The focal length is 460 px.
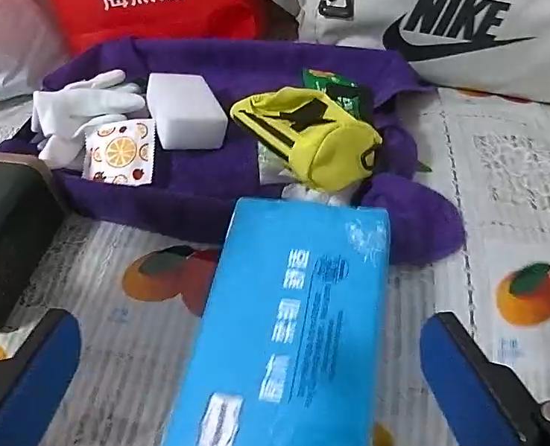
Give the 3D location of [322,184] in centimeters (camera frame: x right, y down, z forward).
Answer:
(2.9, -2.3, 27.5)

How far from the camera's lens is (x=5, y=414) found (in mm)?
73

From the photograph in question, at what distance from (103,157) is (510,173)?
32.7 centimetres

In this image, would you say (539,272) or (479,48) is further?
(479,48)

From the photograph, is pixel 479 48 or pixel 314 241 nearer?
pixel 314 241

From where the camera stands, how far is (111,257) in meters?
0.32

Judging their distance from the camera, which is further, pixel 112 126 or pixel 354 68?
pixel 354 68

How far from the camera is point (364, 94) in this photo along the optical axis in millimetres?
330

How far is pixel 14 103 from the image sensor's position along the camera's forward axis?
475 millimetres

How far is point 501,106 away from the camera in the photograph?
0.38 meters

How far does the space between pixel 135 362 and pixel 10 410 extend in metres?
0.20

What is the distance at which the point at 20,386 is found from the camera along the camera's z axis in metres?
0.08

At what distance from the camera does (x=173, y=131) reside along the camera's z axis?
346mm

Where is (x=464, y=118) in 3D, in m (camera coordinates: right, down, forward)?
(0.168, -0.090, 0.373)

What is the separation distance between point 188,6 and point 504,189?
1.128 ft

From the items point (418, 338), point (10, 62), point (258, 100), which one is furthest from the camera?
point (10, 62)

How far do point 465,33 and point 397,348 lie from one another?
273mm

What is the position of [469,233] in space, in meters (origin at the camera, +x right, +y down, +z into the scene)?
(0.134, 0.009, 0.297)

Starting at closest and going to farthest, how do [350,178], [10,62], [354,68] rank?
[350,178], [354,68], [10,62]

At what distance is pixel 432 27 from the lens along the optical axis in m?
0.35

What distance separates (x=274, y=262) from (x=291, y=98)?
14.7cm

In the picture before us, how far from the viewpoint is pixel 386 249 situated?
0.23 meters

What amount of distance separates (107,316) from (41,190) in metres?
0.11
